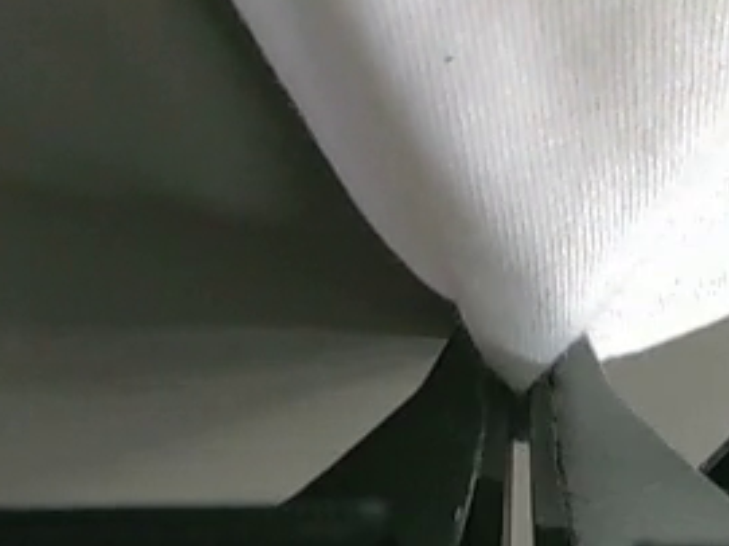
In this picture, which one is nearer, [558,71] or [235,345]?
[558,71]

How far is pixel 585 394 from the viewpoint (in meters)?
0.106

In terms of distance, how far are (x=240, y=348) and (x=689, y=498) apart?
2.58 inches

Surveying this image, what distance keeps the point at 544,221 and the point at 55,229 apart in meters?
0.051

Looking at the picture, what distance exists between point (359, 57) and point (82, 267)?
0.119 feet

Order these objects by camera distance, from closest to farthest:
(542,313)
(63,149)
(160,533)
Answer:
(160,533) → (63,149) → (542,313)

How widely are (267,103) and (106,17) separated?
19 mm

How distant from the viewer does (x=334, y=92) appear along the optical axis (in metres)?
0.104

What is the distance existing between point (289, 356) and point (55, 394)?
28mm

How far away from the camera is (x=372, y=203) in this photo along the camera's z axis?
117mm

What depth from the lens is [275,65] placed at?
3.99 inches

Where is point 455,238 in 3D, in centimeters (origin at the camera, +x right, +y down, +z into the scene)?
(1.0, -0.4, 11.7)

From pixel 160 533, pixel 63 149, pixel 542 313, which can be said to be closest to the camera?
pixel 160 533

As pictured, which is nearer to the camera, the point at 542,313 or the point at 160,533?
the point at 160,533

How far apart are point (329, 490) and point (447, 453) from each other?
0.46 inches

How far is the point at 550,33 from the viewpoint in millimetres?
105

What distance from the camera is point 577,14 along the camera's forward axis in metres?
0.104

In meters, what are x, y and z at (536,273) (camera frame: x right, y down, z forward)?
(0.020, 0.000, 0.119)

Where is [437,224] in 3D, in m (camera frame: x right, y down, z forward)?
(0.008, -0.005, 0.116)

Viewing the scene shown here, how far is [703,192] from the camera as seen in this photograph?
125 millimetres

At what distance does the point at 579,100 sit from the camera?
0.110 metres

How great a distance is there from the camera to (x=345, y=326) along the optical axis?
138mm

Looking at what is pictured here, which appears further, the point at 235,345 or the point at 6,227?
the point at 235,345
